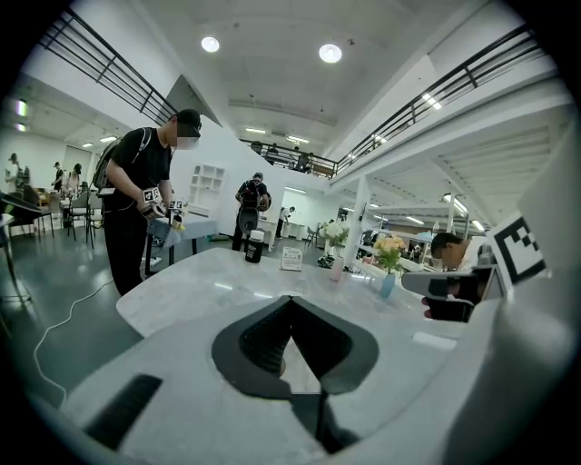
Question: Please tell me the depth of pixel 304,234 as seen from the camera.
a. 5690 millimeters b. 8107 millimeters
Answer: a. 5690 millimeters

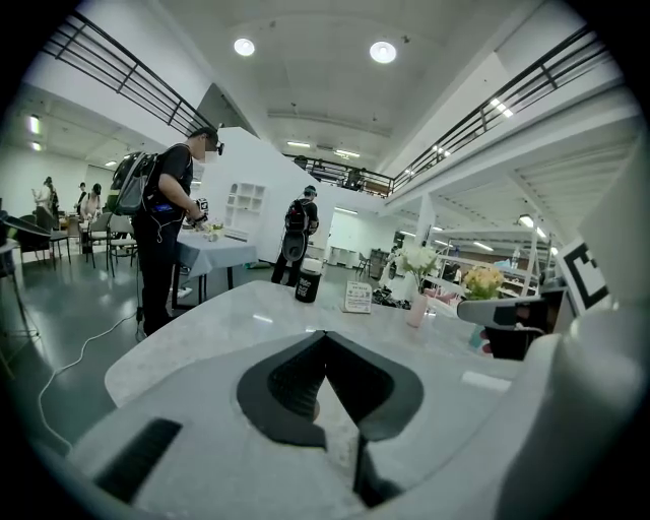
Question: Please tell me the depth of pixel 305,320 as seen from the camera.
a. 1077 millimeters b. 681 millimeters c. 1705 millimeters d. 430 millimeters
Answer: d. 430 millimeters

